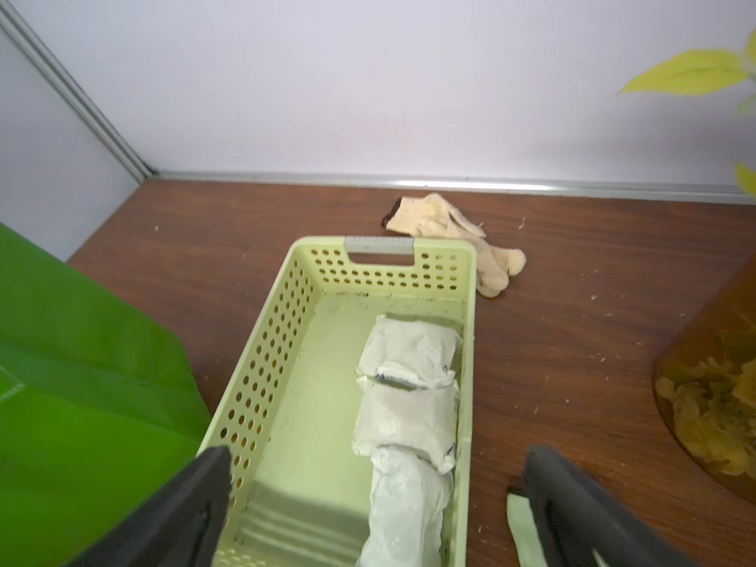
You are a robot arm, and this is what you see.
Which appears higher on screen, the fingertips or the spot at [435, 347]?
The spot at [435, 347]
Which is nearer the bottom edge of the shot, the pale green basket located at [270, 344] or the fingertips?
The fingertips
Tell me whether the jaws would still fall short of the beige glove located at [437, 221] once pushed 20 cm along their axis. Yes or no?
Yes
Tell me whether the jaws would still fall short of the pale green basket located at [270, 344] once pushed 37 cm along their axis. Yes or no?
No
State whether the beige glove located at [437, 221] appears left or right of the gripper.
Right
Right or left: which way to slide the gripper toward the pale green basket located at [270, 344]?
Left
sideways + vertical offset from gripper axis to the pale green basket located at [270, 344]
10.0 cm left, then 11.8 cm down
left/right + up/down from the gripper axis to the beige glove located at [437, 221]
10.4 cm right, then 3.9 cm down
